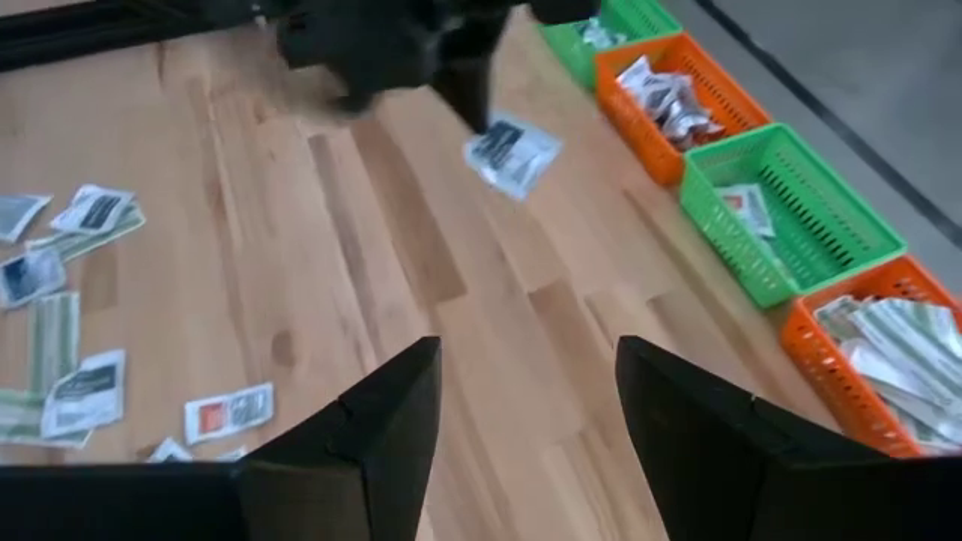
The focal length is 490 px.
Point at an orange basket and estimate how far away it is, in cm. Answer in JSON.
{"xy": [677, 54], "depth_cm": 51.8}
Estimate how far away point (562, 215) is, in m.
0.45
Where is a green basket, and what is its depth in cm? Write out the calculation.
Position in the image: (833, 241)
Edges: (722, 258), (835, 172)
Apparent span = √((835 - 722)² + (258 - 172)²) = 142 px
True span ≈ 11.9 cm
Depth = focal length × true span / apparent span = 490 × 11.9 / 142 = 41.1 cm
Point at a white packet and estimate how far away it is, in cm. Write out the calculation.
Position in the image: (218, 415)
Edges: (185, 424), (272, 403)
Apparent span = √((272 - 185)² + (424 - 403)²) = 89 px
True span ≈ 6.2 cm
Depth = focal length × true span / apparent span = 490 × 6.2 / 89 = 34.1 cm
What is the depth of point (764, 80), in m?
1.88
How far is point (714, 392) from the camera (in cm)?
7.5
